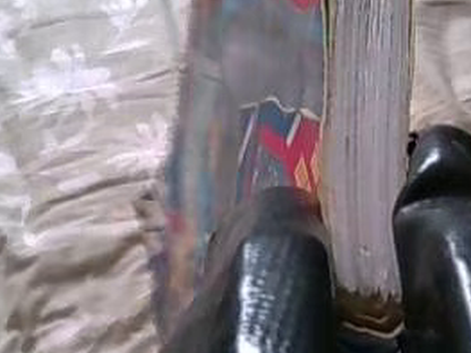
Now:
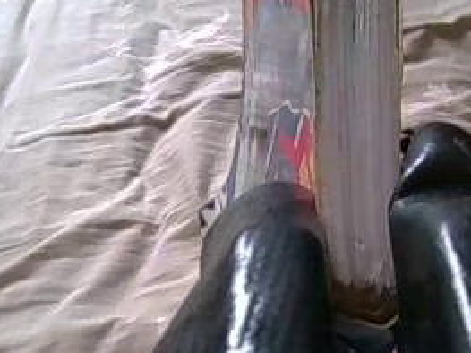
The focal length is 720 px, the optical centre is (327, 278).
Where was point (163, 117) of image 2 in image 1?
hidden
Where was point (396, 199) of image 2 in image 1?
moved
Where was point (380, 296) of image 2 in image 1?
moved
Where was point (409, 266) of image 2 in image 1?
on the gripper
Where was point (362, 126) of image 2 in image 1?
moved
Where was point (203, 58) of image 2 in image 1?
out of view
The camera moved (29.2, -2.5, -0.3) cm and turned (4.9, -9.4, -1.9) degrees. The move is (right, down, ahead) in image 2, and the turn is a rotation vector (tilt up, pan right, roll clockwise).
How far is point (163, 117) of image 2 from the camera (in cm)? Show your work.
Same point in image 1: hidden, so can't triangulate
Depth by eye ~ 64.5 cm
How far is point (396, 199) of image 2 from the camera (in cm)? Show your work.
Same point in image 1: it moved, so can't triangulate
Depth by eye ~ 7.8 cm
